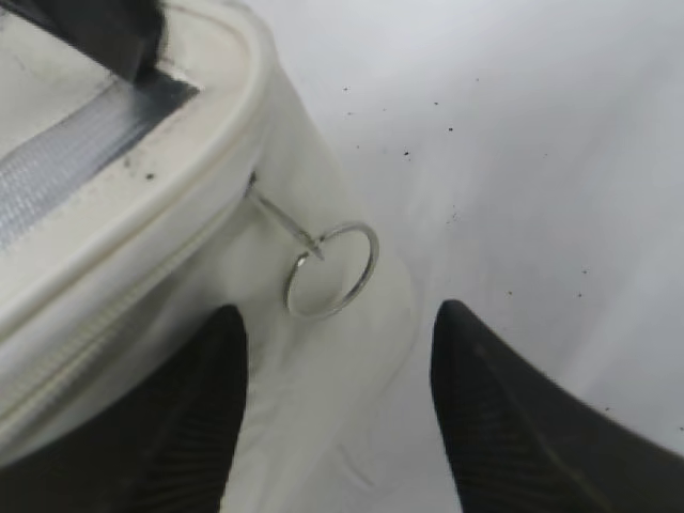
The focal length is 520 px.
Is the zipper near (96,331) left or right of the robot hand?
left
